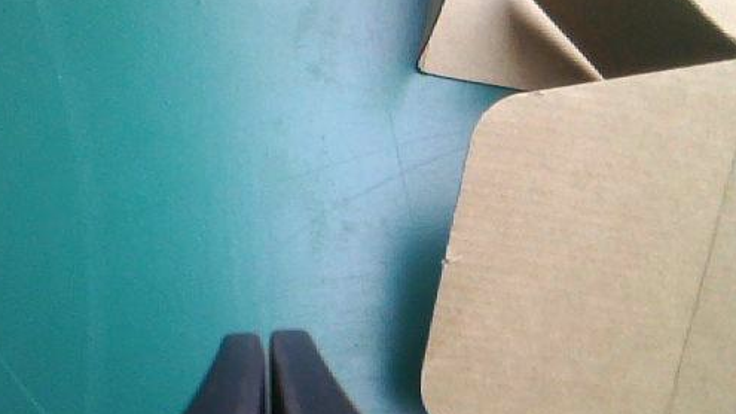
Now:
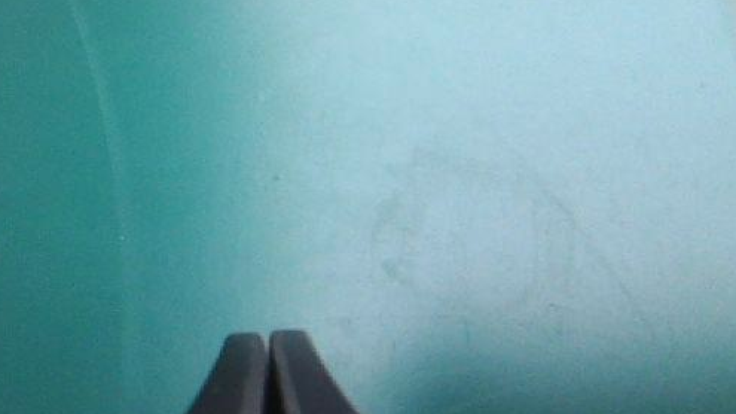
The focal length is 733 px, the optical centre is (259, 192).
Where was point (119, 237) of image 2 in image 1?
[59, 69]
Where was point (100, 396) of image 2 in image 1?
[64, 211]
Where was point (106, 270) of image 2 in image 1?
[51, 100]
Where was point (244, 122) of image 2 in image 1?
out of view
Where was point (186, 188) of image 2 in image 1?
[115, 14]
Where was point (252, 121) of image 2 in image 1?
out of view
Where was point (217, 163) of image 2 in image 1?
out of view
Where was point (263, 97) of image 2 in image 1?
out of view
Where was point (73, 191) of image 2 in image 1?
[8, 32]
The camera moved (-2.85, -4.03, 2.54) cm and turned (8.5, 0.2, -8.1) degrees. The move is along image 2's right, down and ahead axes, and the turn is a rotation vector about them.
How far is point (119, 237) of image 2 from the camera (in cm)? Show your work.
Match in image 1: (59, 69)
Lens distortion: small
Corrected for the turn = (59, 69) rotated by (-8.5, -0.2, 8.1) degrees = (71, 152)
Disparity in y = 152 - 237 = -85 px
Pixels from centre = 152 - 192 = -40 px
Depth = (focal length · move down - pixels from centre · move ahead) / disparity = (733 · (-4.03) - (-40) · 2.54) / (-85) = (-2953.99 - (-101.6)) / (-85) = -2852.39 / (-85) = 33.6 cm
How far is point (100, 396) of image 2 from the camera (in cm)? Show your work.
Match in image 1: (64, 211)
Lens distortion: small
Corrected for the turn = (64, 211) rotated by (-8.5, -0.2, 8.1) degrees = (50, 292)
Disparity in y = 292 - 396 = -104 px
Pixels from centre = 292 - 192 = 100 px
Depth = (focal length · move down - pixels from centre · move ahead) / disparity = (733 · (-4.03) - 100 · 2.54) / (-104) = (-2953.99 - 254) / (-104) = -3207.99 / (-104) = 30.8 cm
